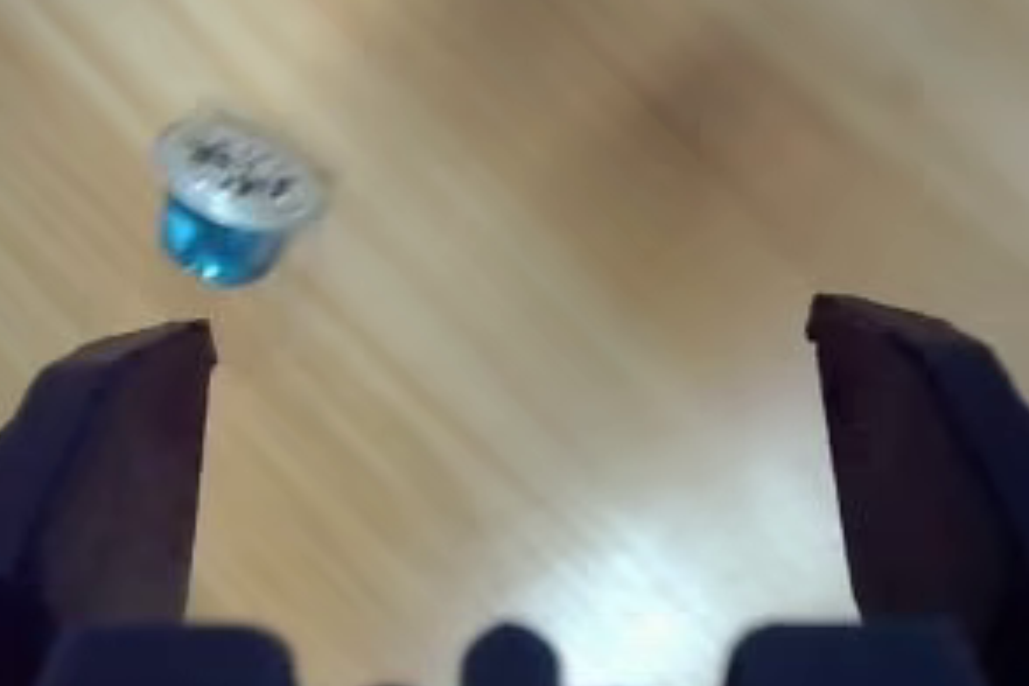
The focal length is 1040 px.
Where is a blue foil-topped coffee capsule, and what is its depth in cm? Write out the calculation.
Pixel: (246, 190)
Endpoints: (161, 136), (285, 250)
Size in pixels = √((285 − 161)² + (250 − 136)²) = 168 px
True size ≈ 3.5 cm
Depth = focal length × true size / size in pixels = 1040 × 3.5 / 168 = 21.7 cm
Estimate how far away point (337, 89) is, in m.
0.230
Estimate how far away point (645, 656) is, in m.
0.239
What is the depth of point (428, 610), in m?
0.245
